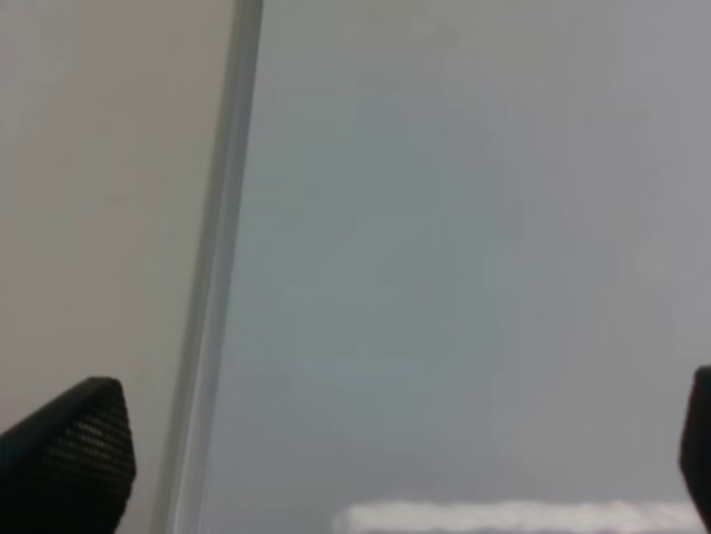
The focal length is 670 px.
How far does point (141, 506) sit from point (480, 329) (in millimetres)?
217

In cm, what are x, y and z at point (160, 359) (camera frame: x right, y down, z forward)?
(-11.8, 5.9, 41.3)

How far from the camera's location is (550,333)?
0.403m

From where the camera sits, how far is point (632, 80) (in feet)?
1.555

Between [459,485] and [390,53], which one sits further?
[390,53]

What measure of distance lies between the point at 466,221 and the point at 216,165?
176 mm

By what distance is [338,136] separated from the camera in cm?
46.9

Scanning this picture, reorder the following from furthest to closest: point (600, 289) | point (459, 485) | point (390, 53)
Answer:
point (390, 53) → point (600, 289) → point (459, 485)

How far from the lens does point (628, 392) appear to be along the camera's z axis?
38.8 cm

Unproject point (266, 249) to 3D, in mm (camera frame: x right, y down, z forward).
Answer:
(-57, -9, 436)

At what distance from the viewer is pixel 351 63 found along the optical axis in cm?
49.4

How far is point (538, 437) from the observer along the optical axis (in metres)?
0.379

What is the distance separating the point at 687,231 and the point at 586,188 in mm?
66

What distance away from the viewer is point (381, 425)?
1.266ft

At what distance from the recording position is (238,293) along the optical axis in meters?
0.426

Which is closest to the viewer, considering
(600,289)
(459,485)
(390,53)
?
(459,485)

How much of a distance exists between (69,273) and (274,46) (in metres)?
0.219

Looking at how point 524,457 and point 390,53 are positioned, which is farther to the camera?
point 390,53

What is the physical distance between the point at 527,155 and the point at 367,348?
171mm

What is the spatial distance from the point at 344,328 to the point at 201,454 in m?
0.109

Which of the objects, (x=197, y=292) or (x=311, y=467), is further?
(x=197, y=292)

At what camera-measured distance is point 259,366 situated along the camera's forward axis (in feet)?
1.327

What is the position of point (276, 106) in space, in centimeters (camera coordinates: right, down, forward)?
(-5.6, -11.2, 48.3)
